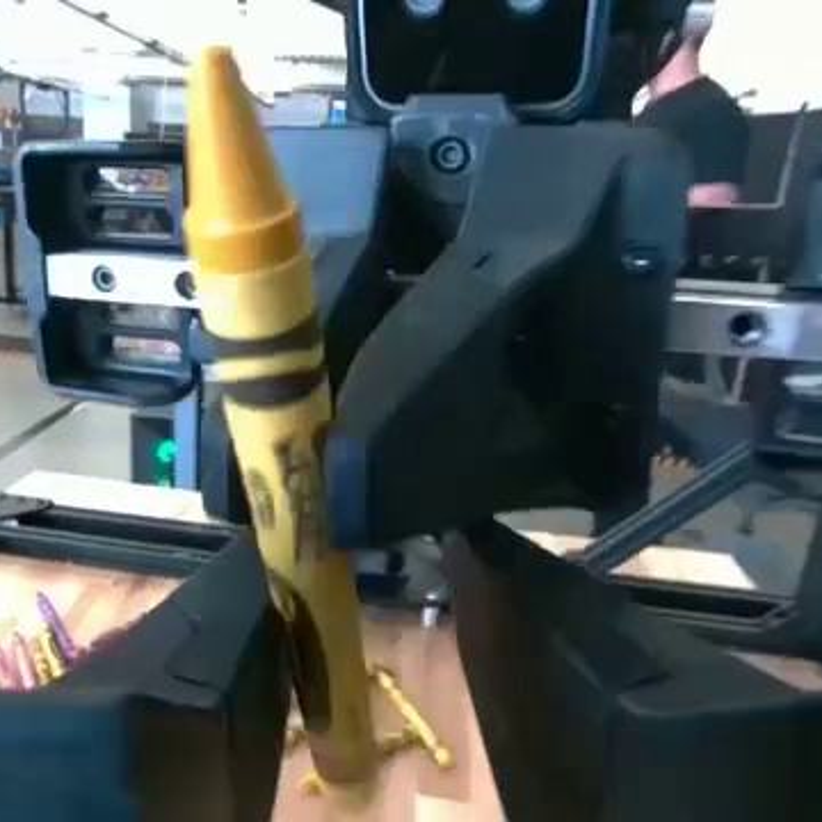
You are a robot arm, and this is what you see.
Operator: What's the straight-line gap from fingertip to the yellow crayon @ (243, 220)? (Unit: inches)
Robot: 2.8 inches.
